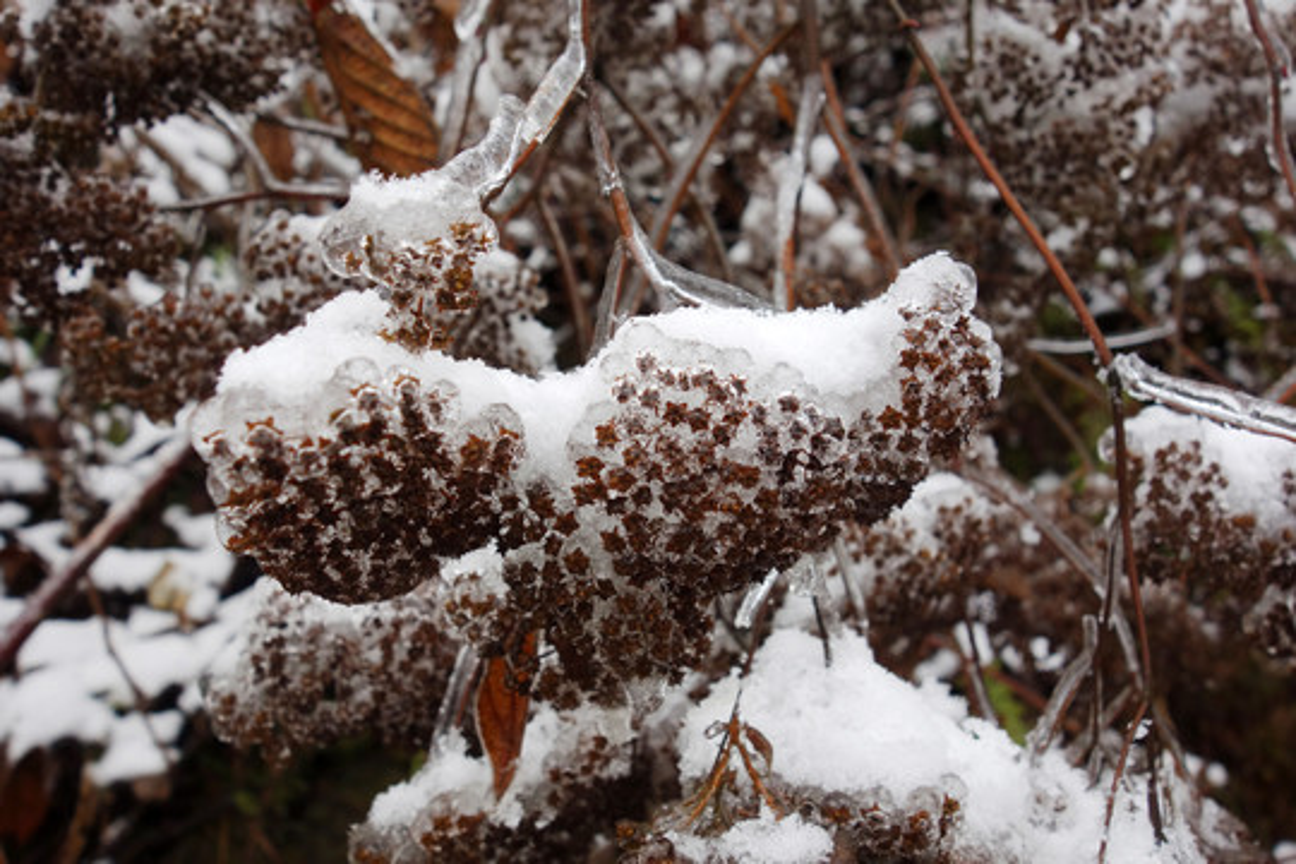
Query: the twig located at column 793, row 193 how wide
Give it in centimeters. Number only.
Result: 0.4
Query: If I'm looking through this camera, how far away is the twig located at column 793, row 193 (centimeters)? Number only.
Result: 28.2
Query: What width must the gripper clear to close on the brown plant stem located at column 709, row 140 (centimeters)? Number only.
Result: 0.3
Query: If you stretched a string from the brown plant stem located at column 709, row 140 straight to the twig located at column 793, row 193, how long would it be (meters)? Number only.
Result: 0.028
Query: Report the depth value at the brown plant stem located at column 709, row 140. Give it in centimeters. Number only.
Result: 30.2
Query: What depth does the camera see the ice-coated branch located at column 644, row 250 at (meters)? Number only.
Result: 0.229
